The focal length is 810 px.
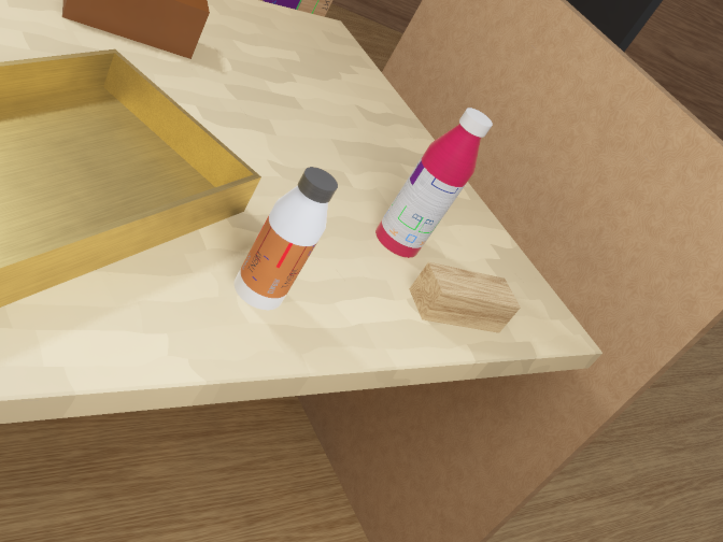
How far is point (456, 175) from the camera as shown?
0.82m

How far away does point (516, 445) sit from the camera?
1212 mm

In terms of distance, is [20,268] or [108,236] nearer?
[20,268]

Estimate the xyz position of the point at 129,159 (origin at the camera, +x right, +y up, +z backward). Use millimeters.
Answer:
(-222, 107, -769)

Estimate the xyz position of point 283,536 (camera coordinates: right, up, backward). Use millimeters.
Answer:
(-134, -456, -1392)

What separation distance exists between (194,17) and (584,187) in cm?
56.4

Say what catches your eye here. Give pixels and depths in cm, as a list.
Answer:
- tray (37, 168): 69.6 cm
- block (464, 298): 80.5 cm
- bottle (286, 241): 66.2 cm

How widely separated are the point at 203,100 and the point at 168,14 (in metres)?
0.11

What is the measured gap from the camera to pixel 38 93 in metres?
0.77

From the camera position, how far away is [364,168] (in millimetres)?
987

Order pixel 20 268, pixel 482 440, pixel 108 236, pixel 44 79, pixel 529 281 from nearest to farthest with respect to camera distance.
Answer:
pixel 20 268 < pixel 108 236 < pixel 44 79 < pixel 529 281 < pixel 482 440

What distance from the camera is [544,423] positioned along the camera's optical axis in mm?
1173

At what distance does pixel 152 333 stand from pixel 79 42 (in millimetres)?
428

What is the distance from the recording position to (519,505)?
1.21 metres

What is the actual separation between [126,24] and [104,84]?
0.13 m

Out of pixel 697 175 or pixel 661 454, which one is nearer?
pixel 697 175

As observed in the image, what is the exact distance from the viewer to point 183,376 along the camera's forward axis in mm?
607

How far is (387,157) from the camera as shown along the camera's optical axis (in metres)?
1.04
